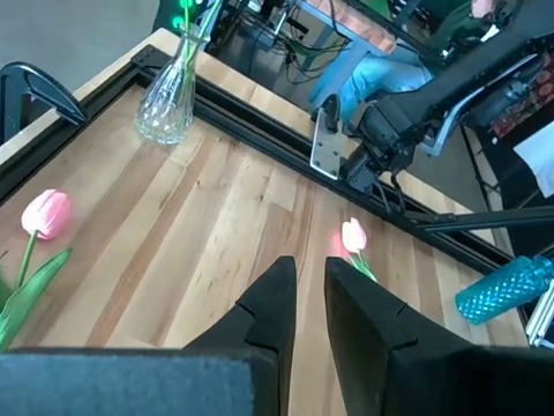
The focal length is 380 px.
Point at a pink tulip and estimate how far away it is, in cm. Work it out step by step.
Pixel: (47, 213)
Edge pixels: (35, 231), (61, 192)
Size in pixels = √((61 - 35)² + (231 - 192)²) = 47 px
True size ≈ 4.2 cm
Depth = focal length × true size / size in pixels = 380 × 4.2 / 47 = 34.0 cm
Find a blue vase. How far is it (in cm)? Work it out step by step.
Pixel: (516, 283)
Edge pixels: (463, 315), (551, 262)
Size in pixels = √((551 - 463)² + (315 - 262)²) = 103 px
True size ≈ 14.0 cm
Depth = focal length × true size / size in pixels = 380 × 14.0 / 103 = 51.7 cm
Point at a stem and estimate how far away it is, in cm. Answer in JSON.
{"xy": [31, 240], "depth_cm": 31.7}
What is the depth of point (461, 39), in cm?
147.8
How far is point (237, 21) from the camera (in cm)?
239.8
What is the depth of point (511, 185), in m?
2.951
